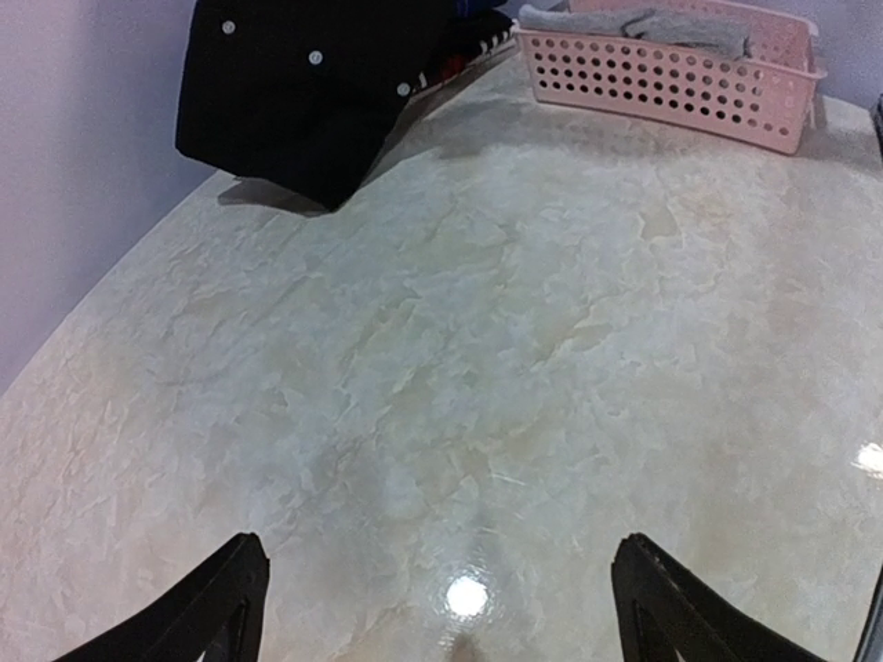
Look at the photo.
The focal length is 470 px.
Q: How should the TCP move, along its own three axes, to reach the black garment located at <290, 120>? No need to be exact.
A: 132 mm left, 92 mm up and 354 mm forward, gripper frame.
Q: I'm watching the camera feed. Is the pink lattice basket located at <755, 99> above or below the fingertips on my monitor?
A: In the camera image, the pink lattice basket located at <755, 99> is above the fingertips.
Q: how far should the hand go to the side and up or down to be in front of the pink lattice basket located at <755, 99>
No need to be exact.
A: 262 mm right and 130 mm up, roughly.
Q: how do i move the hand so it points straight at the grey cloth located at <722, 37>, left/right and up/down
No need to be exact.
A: About 215 mm right and 173 mm up.
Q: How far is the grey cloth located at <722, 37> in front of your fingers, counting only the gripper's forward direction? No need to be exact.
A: 273 mm from the fingertips.
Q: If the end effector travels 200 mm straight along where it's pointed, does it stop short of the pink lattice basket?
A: yes
